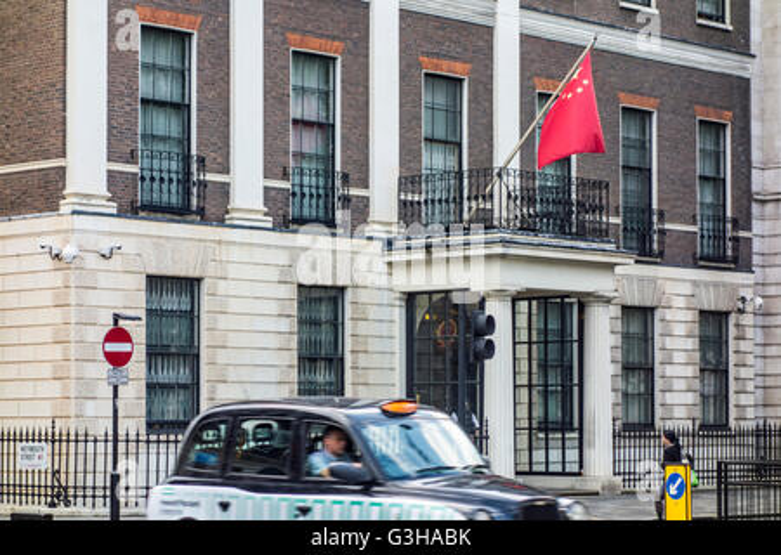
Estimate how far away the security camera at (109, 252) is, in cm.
2453.1
